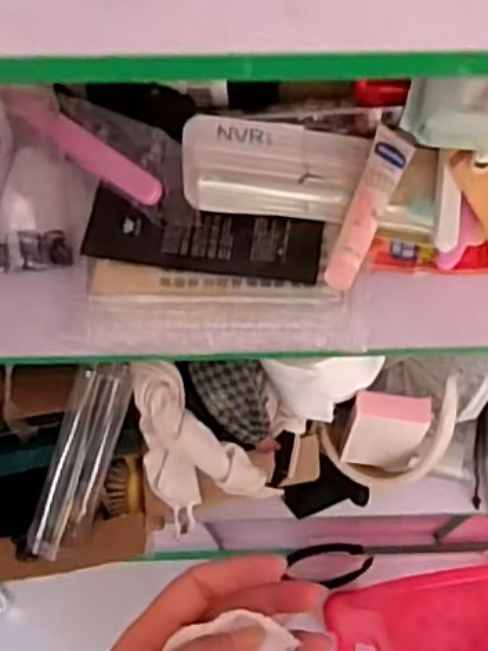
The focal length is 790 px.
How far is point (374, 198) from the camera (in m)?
0.561
